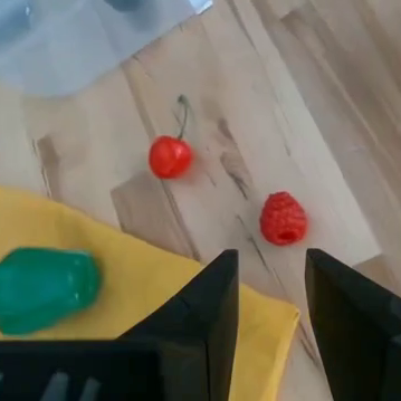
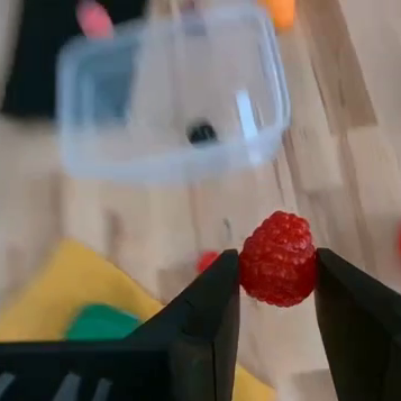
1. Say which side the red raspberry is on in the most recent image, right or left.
right
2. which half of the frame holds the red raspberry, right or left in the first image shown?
right
